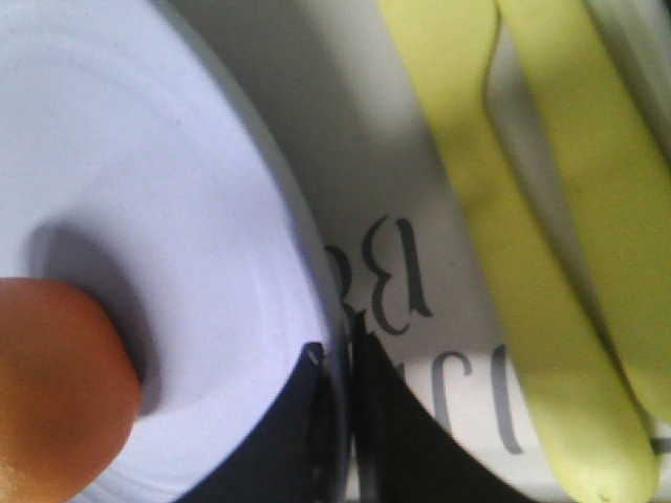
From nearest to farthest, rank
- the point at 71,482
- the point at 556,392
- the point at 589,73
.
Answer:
the point at 589,73, the point at 556,392, the point at 71,482

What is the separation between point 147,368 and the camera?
0.562ft

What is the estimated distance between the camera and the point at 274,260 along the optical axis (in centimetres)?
13.3

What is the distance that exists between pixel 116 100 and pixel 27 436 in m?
0.09

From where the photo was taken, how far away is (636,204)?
0.09 m

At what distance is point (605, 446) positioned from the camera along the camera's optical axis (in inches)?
4.31

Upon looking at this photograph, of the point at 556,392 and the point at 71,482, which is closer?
the point at 556,392

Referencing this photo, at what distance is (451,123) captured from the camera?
4.30 inches

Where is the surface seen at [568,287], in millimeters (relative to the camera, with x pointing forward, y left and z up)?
(105, -48, -10)

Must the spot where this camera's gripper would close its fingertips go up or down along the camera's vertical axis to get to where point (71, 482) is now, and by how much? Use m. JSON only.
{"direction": "down", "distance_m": 0.035}

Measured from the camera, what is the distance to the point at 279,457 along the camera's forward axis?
2.80 inches

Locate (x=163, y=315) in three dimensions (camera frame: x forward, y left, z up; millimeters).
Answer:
(161, 52, -24)

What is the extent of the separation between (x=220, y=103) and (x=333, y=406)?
7.5 centimetres

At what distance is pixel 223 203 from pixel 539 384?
87mm

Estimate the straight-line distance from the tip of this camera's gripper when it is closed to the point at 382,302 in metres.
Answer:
0.03

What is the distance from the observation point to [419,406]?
8.5 centimetres

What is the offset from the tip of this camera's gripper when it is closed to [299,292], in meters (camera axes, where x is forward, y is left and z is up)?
(0.015, 0.011, 0.018)

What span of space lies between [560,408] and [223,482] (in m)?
0.08

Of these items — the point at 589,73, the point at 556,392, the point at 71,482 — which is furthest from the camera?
the point at 71,482

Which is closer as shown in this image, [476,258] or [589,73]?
[589,73]

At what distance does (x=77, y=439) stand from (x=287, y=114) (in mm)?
106

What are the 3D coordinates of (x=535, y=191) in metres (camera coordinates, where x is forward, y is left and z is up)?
(0.104, -0.041, 0.010)

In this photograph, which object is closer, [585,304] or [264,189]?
[585,304]

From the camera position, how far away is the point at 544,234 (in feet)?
0.35

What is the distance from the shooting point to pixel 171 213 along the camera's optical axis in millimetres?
146

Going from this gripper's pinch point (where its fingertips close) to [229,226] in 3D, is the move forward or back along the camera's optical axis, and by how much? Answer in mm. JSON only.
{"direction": "forward", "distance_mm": 21}
